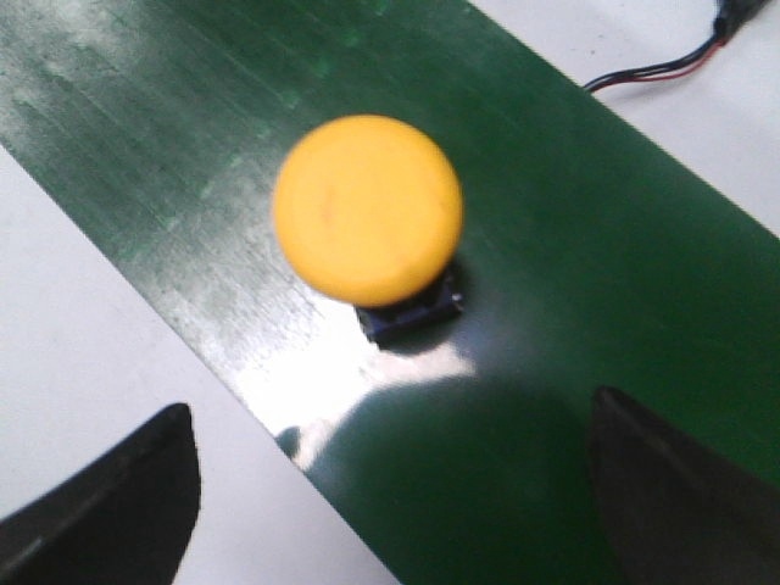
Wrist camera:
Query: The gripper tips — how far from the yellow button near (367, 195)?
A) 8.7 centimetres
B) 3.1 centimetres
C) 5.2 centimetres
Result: C
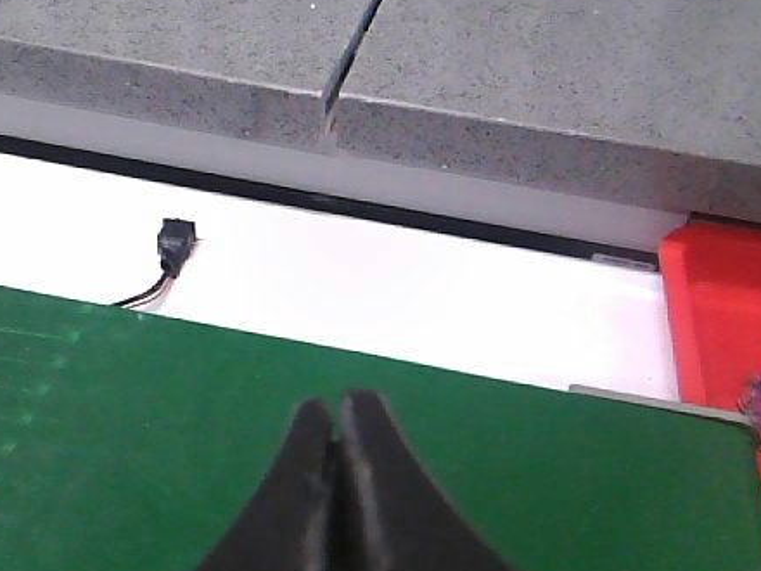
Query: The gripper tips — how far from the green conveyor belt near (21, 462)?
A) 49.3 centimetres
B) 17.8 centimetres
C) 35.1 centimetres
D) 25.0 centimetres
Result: D
